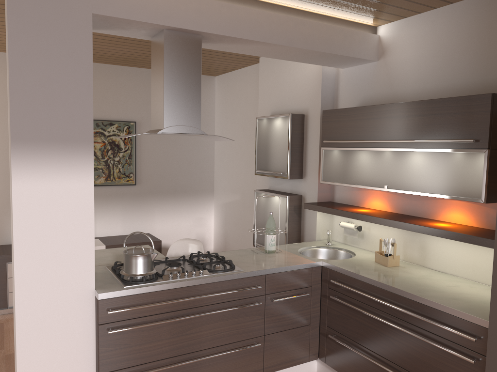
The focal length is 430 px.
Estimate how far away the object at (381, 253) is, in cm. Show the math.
Opposite edges: (382, 238), (382, 265)
Physical size ≈ 19.3 cm
Size in pixels = 265 − 238 = 27 px
Distance = focal length × physical size ÷ size in pixels = 430 × 19.3 ÷ 27 = 307.4 cm
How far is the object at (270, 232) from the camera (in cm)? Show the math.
Opposite edges: (270, 212), (270, 252)
Physical size ≈ 32.1 cm
Size in pixels = 252 − 212 = 40 px
Distance = focal length × physical size ÷ size in pixels = 430 × 32.1 ÷ 40 = 345.1 cm
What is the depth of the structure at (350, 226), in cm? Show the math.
Opposite edges: (339, 223), (362, 228)
Physical size ≈ 19.9 cm
Size in pixels = √((362 − 339)² + (228 − 223)²) = 24 px
Distance = focal length × physical size ÷ size in pixels = 430 × 19.9 ÷ 24 = 356.5 cm
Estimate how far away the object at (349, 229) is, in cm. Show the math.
Opposite edges: (339, 225), (359, 231)
Physical size ≈ 17.3 cm
Size in pixels = √((359 − 339)² + (231 − 225)²) = 21 px
Distance = focal length × physical size ÷ size in pixels = 430 × 17.3 ÷ 21 = 354.2 cm
